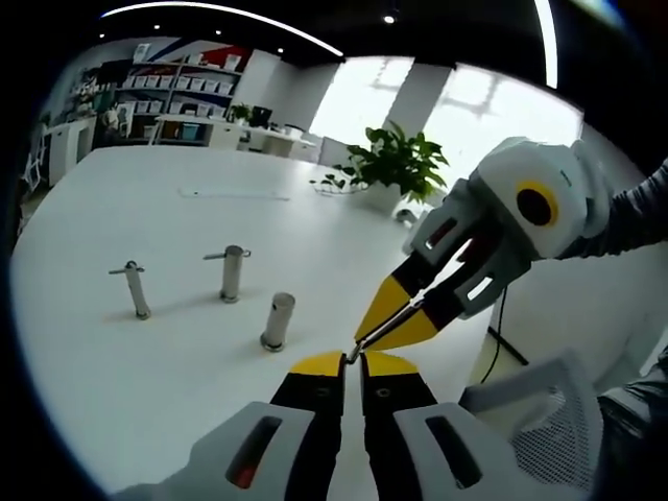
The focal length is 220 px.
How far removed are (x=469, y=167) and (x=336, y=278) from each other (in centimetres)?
247.1

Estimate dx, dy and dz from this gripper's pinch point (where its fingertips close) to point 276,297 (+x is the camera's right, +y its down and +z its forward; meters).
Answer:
(-0.063, -0.023, 0.061)

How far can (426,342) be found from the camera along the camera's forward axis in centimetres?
29.7

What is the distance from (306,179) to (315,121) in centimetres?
394.7

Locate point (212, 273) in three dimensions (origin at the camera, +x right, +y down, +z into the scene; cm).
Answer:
(-17.2, 2.4, 24.3)

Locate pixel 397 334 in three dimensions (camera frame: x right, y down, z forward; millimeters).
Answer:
(32, 50, 131)

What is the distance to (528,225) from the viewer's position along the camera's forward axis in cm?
9.2

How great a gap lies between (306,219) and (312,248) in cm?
12.7

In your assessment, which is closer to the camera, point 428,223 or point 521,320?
point 428,223

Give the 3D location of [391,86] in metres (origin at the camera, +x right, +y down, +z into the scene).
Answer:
(0.715, -2.703, 2.712)

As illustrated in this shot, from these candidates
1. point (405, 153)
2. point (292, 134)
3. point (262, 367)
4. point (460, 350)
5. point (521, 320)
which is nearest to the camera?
point (262, 367)

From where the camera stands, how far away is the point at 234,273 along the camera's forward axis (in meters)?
0.206

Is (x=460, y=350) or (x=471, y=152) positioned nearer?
(x=460, y=350)

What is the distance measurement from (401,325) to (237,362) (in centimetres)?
15.1

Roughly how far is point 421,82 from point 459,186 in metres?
3.270

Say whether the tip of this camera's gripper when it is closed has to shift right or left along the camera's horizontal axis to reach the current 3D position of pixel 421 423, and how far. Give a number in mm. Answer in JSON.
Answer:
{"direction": "right", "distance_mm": 18}

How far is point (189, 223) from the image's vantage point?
30.1 cm

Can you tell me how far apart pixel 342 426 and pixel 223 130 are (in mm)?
2955

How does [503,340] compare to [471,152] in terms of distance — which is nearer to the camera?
[503,340]

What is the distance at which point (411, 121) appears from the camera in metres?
2.430

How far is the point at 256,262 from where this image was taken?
0.986 feet

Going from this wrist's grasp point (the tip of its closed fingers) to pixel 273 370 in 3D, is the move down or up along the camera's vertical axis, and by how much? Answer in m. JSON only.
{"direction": "down", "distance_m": 0.049}

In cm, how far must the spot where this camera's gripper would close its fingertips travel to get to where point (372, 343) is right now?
2.2

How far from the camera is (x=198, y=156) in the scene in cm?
63.1

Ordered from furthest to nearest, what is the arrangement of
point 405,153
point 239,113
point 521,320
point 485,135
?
point 239,113, point 485,135, point 521,320, point 405,153

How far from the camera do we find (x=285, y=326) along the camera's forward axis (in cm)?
18.7

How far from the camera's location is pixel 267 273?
11.51 inches
